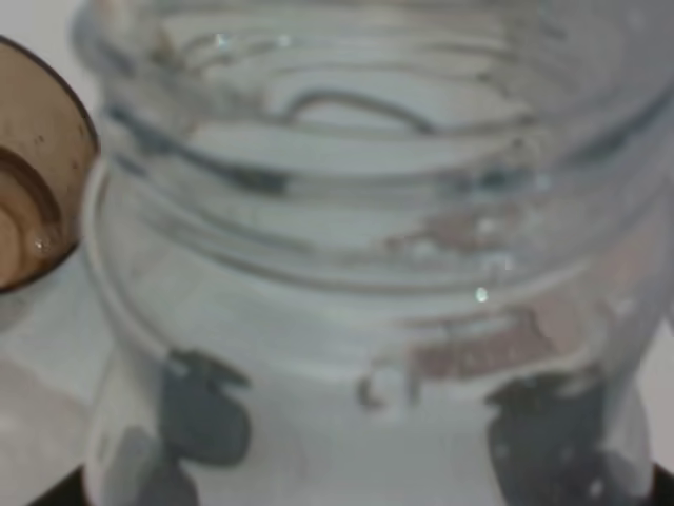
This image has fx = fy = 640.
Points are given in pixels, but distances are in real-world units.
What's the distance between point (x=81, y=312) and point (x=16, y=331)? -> Best guess: 2.4 cm.
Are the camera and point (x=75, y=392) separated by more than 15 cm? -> yes
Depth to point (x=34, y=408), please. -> I'd say 23.9 cm.
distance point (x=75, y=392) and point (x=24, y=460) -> Roughly 2.8 cm in a straight line.
